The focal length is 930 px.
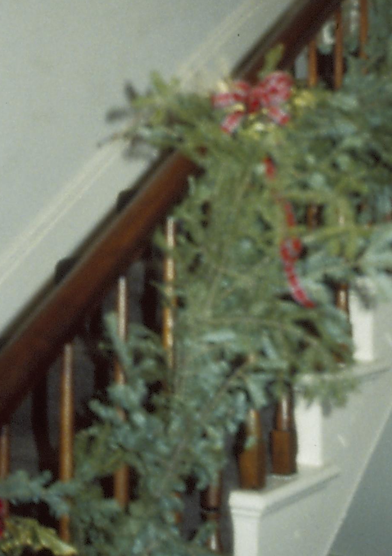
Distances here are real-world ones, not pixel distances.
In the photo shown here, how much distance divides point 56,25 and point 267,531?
179 cm

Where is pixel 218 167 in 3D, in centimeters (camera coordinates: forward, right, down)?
(179, 4, -21)

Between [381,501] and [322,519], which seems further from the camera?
[381,501]

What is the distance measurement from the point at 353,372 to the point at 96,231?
4.36 ft

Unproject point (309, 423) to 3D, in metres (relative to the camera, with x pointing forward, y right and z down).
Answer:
(2.22, 0.27, 0.33)

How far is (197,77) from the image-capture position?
3.69 m

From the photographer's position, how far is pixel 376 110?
2.05 meters

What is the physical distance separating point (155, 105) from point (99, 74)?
1.47m

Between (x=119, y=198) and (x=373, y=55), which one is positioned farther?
(x=119, y=198)

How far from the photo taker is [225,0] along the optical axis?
12.9 ft

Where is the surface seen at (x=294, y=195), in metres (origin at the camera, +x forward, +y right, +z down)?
(1.81, 0.19, -0.16)

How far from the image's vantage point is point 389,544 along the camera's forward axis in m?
4.13

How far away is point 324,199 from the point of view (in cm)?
180

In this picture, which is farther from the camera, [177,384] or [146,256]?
[146,256]

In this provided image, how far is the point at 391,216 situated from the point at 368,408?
50cm

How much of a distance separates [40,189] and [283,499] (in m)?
1.43

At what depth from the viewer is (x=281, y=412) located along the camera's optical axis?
83.9 inches

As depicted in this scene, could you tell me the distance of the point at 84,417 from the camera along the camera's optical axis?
7.52ft

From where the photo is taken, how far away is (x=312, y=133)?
1918 millimetres

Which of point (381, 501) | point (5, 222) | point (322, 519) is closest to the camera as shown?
point (322, 519)

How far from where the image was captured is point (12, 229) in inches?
116

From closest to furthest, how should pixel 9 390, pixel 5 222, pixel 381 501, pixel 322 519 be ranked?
1. pixel 9 390
2. pixel 322 519
3. pixel 5 222
4. pixel 381 501

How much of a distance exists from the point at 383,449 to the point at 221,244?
2.58 meters
